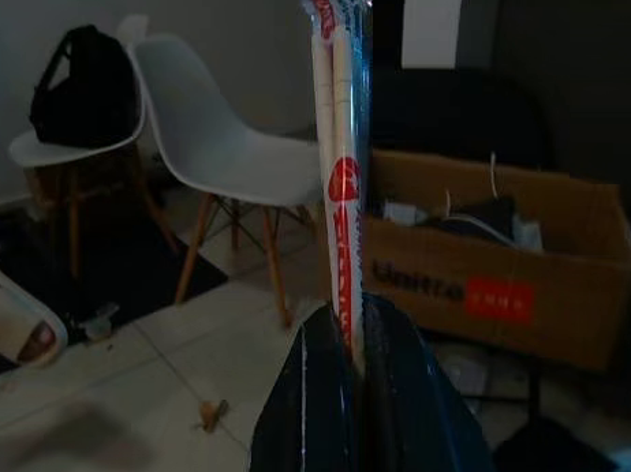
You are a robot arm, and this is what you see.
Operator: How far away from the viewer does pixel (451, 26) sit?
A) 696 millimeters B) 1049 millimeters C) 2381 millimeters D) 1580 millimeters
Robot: B) 1049 millimeters
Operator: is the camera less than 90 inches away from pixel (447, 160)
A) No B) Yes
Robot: B) Yes
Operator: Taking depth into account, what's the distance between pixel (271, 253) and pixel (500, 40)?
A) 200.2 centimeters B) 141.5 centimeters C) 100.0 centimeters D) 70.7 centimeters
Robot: D) 70.7 centimeters
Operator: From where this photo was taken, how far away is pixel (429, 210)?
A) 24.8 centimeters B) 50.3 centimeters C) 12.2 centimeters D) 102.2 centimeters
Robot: D) 102.2 centimeters
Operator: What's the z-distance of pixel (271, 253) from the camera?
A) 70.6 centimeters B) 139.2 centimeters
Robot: B) 139.2 centimeters
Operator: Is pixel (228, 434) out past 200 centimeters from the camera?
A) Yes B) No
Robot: B) No
